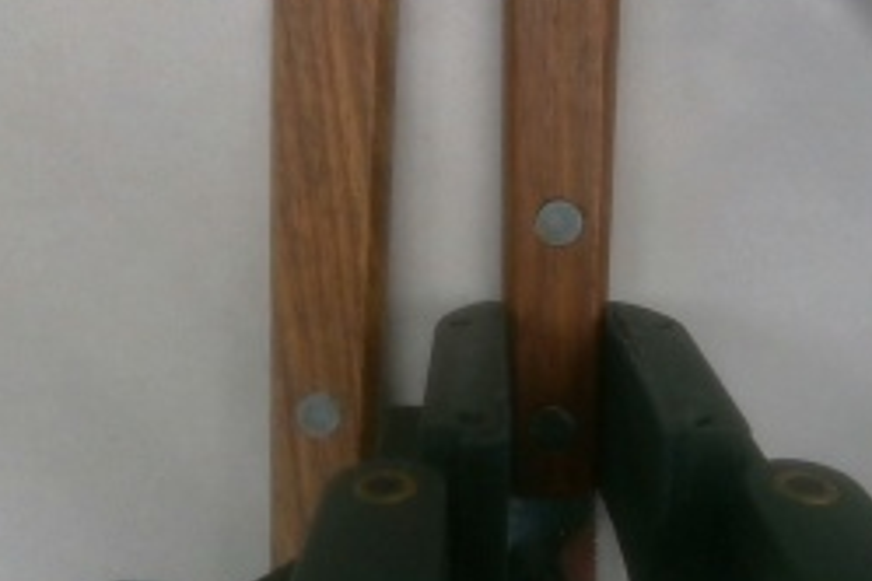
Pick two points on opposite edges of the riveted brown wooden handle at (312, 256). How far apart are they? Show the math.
True size ≈ 1.4 cm
Endpoints: (273, 255), (382, 258)
Size in pixels = √((382 - 273)² + (258 - 255)²) = 109 px
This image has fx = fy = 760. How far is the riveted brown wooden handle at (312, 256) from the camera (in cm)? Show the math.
Depth = focal length × true size / size in pixels = 760 × 1.4 / 109 = 9.8 cm
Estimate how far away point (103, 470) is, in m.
0.112
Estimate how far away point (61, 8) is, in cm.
10.9
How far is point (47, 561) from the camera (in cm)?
11.3
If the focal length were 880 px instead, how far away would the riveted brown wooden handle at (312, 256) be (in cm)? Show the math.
Depth = focal length × true size / size in pixels = 880 × 1.4 / 109 = 11.3 cm
